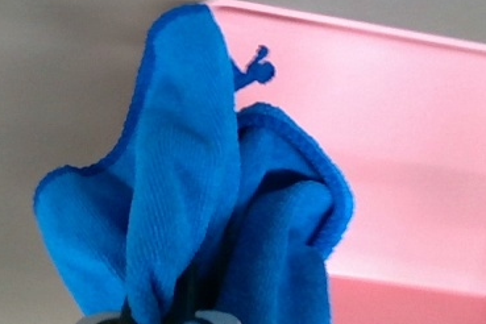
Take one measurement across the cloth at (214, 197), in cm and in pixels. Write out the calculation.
Real size ≈ 9.1 cm
Edge pixels: (67, 286), (311, 139)
Size in the image = √((311 - 67)² + (286 - 139)²) = 285 px
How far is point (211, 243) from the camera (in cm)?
14.6
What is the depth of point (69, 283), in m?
0.158
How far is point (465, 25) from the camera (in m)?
0.389
